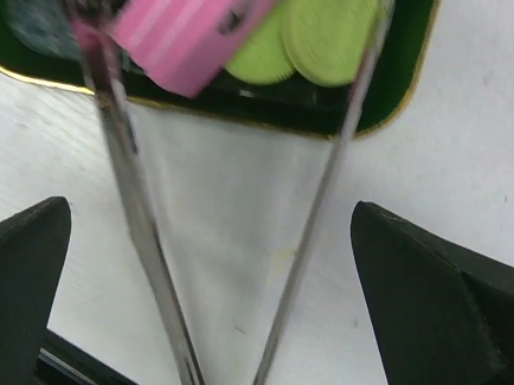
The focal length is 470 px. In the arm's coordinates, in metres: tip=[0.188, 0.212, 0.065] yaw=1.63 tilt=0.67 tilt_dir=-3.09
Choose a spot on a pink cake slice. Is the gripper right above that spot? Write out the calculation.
Pink cake slice: at (196, 7)
Spot straight below the gripper: (211, 163)
Offset right in the picture ≈ -0.004 m
Offset up in the picture ≈ 0.064 m
Picture right, in the arm's axes = (cos(yaw), sin(yaw)) = (cos(1.63), sin(1.63)) = (-0.059, 0.998)
Picture up, in the arm's axes = (-sin(yaw), cos(yaw)) = (-0.998, -0.059)
Move = offset right · picture right + offset up · picture up = -0.004 · (-0.059, 0.998) + 0.064 · (-0.998, -0.059) = (-0.064, -0.008) m
Target = tip + move = (0.188, 0.212) + (-0.064, -0.008) = (0.124, 0.204) m
Distance to move = √((-0.064)² + (-0.008)²) = 0.064 m
Lined up (within 0.02 m)? 0.064 ≥ 0.02, so no
